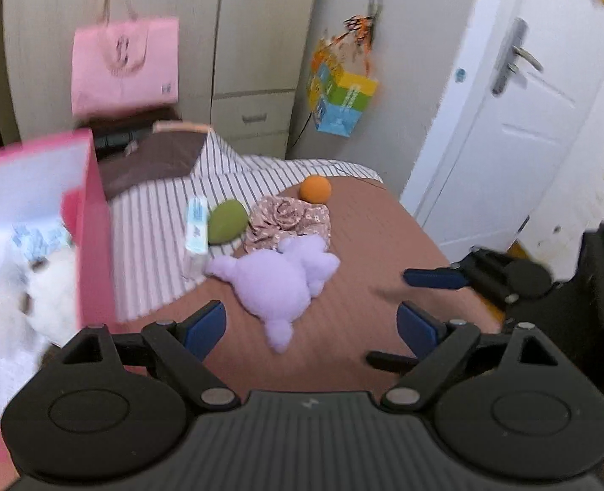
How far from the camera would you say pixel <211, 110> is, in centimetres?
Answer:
102.5 cm.
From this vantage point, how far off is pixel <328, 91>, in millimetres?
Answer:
772 mm.
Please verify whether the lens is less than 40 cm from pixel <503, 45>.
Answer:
No.
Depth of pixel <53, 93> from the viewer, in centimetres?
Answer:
64.9 cm.
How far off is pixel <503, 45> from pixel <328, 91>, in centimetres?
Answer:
48.5 cm.
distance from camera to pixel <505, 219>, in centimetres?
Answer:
114.9 cm.
